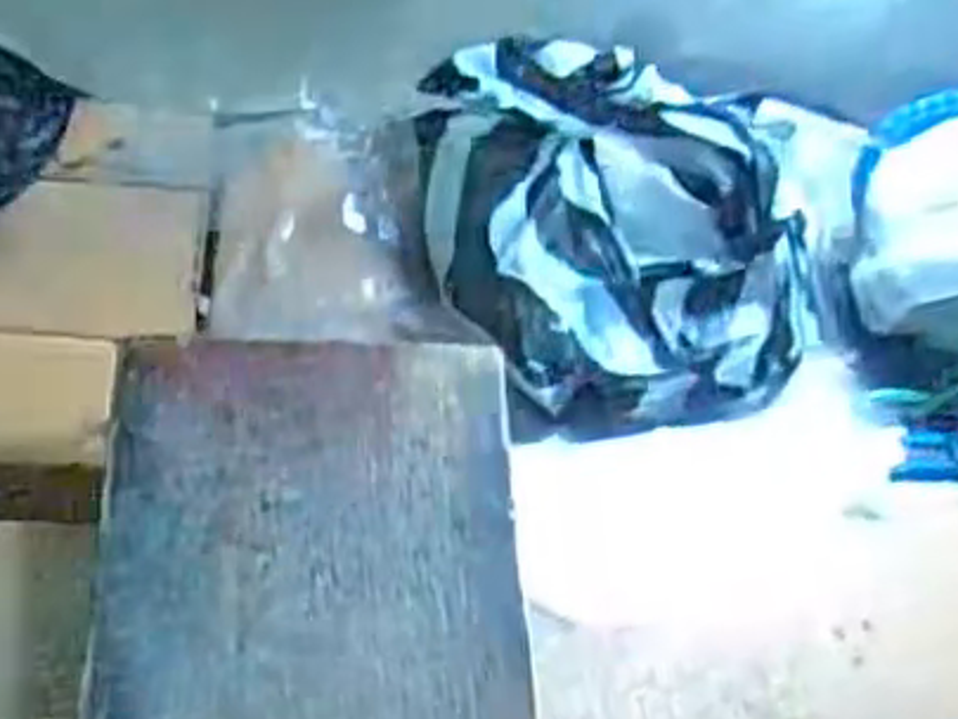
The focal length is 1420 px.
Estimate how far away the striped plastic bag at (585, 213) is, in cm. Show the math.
Endpoints: (598, 43), (598, 435)
Physical size: about 20.7 cm
Size in pixels = 435 - 43 = 392 px
Depth = focal length * physical size / size in pixels = 1420 * 20.7 / 392 = 75.0 cm
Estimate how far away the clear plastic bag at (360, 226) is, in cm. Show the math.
Endpoints: (210, 334), (485, 336)
Physical size: about 15.6 cm
Size in pixels = sqrt((485 - 210)^2 + (336 - 334)^2) = 275 px
Depth = focal length * physical size / size in pixels = 1420 * 15.6 / 275 = 80.6 cm
